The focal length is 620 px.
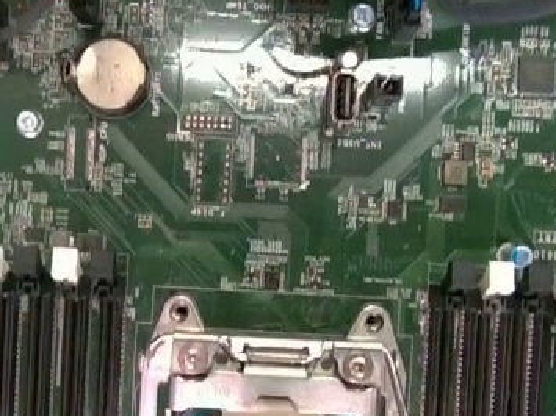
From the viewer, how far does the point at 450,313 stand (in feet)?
0.584

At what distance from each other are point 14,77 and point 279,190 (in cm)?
8.4

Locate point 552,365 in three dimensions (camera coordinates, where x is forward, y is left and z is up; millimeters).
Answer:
(172, -75, -43)

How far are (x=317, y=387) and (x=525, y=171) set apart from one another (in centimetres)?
8.7

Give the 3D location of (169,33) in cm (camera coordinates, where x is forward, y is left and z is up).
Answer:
(18.3, 3.2, 5.0)

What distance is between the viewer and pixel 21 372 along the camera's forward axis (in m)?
0.169

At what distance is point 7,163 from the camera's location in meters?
0.177

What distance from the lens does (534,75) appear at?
0.621 feet

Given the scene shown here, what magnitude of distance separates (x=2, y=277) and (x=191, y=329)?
0.054 metres

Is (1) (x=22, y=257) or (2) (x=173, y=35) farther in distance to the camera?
(2) (x=173, y=35)

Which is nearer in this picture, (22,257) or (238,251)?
(22,257)

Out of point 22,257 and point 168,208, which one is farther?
point 168,208

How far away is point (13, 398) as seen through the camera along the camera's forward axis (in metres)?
0.169

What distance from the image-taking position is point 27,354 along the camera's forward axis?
0.556 feet

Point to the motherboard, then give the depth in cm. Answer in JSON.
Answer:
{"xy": [270, 168], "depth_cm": 18.2}

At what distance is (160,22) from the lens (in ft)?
0.602

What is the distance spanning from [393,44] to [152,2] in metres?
0.071

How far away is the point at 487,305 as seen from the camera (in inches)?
6.91
